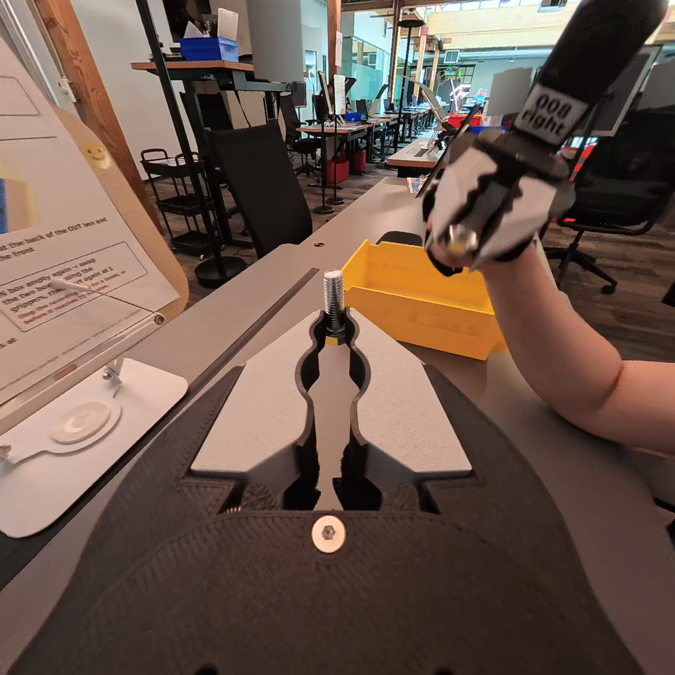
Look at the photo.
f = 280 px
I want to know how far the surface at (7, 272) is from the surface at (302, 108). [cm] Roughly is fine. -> around 614 centimeters
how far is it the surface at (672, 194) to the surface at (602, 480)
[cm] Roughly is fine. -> around 215 centimeters
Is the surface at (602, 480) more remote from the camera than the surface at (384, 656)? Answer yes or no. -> yes
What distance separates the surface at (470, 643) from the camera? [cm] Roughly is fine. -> around 4 centimeters
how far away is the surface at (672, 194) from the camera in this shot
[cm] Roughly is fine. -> around 154 centimeters
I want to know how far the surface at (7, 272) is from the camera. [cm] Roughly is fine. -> around 24 centimeters
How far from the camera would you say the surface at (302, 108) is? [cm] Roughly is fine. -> around 494 centimeters
